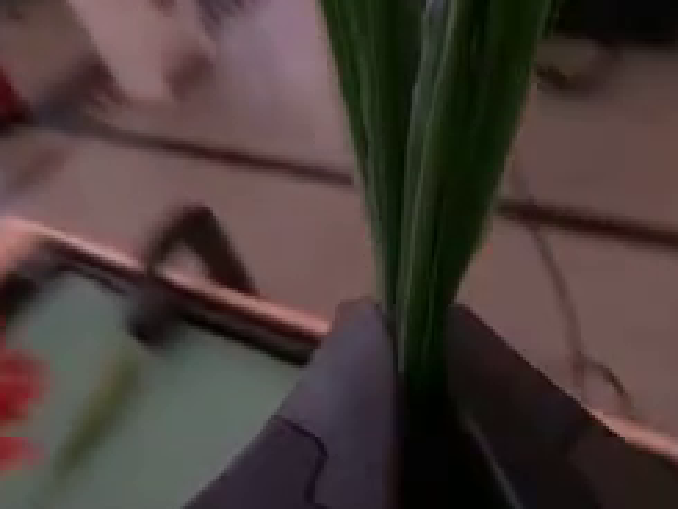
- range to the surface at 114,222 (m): 2.6
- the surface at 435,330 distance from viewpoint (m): 0.1
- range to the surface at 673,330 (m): 1.7
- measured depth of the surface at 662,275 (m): 1.8
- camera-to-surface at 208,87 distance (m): 3.0
